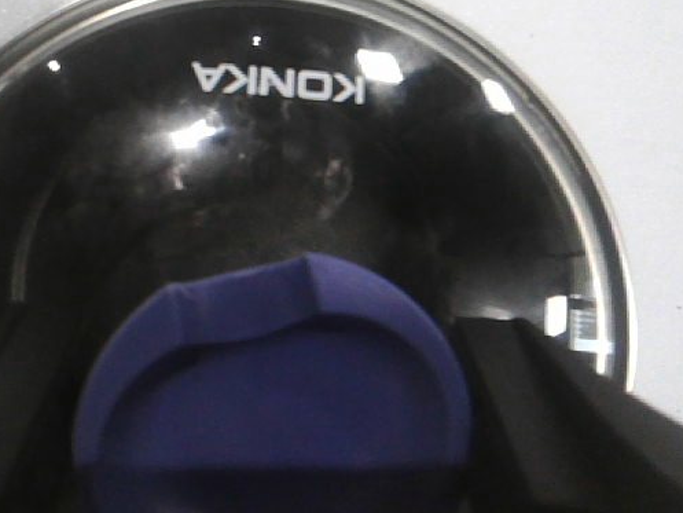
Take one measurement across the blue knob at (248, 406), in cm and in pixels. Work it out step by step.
True size: about 5.4 cm
Opposite edges: (80, 406), (470, 406)
Size in pixels = 470 - 80 = 390 px
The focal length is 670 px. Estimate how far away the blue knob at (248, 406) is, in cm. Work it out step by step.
Depth = focal length * true size / size in pixels = 670 * 5.4 / 390 = 9.3 cm
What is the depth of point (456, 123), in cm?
15.1
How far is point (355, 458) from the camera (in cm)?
9.4
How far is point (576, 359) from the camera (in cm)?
8.9
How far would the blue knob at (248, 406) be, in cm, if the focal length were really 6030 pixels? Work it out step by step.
Depth = focal length * true size / size in pixels = 6030 * 5.4 / 390 = 83.5 cm
